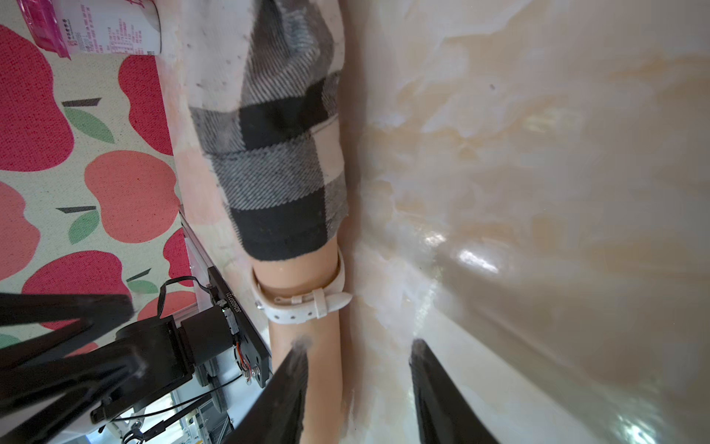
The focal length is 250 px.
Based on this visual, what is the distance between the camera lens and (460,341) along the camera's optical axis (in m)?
0.105

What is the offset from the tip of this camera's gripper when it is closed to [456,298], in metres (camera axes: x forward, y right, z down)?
(0.007, 0.042, -0.021)

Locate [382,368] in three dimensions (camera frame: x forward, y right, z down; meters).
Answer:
(0.144, 0.017, 0.080)

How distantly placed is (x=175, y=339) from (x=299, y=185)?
32.9 centimetres

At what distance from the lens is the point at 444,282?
10.4cm

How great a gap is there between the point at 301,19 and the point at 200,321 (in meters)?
0.365

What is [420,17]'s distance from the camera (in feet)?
0.286

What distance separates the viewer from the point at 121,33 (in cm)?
31.1

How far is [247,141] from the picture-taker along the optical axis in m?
0.085

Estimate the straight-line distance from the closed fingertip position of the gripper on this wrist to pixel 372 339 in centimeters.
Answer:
5.3

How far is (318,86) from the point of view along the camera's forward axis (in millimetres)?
85

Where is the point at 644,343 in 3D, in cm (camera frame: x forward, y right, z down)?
(6.6, 7.8, 3.1)

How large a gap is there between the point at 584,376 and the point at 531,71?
0.286 feet

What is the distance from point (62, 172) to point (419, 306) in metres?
0.610

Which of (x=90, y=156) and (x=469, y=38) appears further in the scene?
(x=90, y=156)

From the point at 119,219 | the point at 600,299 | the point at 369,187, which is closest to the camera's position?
the point at 600,299

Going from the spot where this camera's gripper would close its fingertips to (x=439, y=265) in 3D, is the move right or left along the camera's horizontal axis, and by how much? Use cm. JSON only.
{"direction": "right", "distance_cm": 3.5}

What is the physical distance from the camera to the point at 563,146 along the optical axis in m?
0.069

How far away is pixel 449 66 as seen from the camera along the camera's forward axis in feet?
0.276

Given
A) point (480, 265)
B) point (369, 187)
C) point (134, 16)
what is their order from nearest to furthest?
point (480, 265) < point (369, 187) < point (134, 16)

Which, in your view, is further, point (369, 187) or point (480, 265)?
point (369, 187)

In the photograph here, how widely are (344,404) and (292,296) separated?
0.117 meters

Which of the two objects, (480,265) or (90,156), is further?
(90,156)

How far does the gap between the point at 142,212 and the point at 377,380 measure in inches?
23.03

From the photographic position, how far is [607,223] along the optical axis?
0.216 feet

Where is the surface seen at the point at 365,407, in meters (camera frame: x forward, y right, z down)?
(0.164, 0.009, 0.116)

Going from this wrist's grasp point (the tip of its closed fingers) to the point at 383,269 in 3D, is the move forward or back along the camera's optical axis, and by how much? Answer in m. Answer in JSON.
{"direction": "forward", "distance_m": 0.031}
